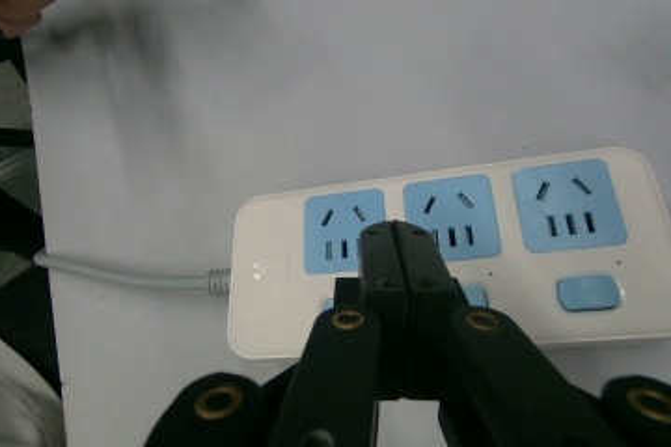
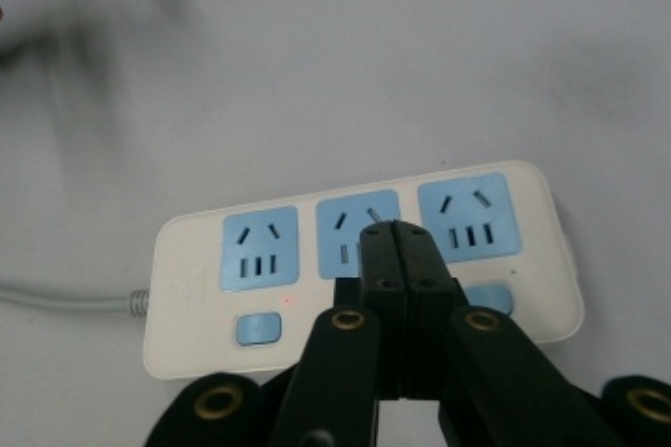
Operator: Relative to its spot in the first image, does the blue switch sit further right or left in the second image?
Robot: left
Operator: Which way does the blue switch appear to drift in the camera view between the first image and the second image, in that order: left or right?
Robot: left
